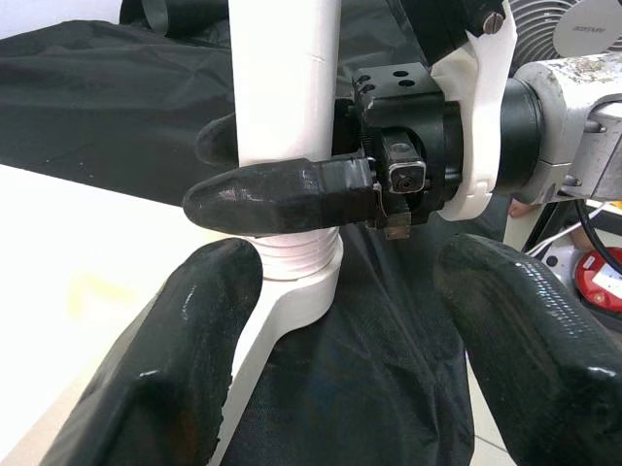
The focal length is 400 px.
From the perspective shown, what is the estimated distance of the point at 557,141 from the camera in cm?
14.0

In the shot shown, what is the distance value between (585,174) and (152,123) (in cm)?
30.0

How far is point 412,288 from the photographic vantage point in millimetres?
203

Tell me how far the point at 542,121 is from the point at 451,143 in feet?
0.13

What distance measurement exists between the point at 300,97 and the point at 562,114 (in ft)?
0.30

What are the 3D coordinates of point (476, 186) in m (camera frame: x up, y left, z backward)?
(0.016, -0.056, -0.136)

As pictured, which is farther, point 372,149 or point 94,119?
point 94,119

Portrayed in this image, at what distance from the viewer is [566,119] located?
13.5cm

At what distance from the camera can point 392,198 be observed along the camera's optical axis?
0.13 metres

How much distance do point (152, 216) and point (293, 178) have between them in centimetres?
11.0

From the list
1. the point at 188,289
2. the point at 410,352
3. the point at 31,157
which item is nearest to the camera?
the point at 188,289

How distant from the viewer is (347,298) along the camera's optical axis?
0.20m

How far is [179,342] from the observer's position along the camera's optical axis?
61mm

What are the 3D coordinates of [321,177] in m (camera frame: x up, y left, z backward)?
(0.018, -0.002, -0.128)

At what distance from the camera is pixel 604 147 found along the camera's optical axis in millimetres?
141

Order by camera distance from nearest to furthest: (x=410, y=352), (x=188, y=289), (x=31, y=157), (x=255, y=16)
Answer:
1. (x=188, y=289)
2. (x=255, y=16)
3. (x=410, y=352)
4. (x=31, y=157)

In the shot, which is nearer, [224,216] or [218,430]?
[218,430]

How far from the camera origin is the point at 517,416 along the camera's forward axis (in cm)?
6.6

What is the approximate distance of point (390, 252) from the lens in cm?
22.2

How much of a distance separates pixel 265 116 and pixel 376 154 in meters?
0.04

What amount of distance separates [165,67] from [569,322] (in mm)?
439

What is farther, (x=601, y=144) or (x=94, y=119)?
(x=94, y=119)

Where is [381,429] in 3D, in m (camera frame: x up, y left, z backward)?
(-0.076, -0.026, -0.151)
